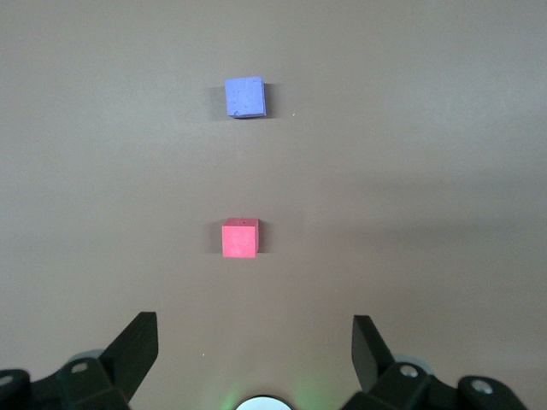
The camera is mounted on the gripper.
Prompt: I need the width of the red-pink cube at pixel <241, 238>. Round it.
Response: About 3 inches

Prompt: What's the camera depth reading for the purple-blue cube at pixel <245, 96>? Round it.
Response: About 21 inches

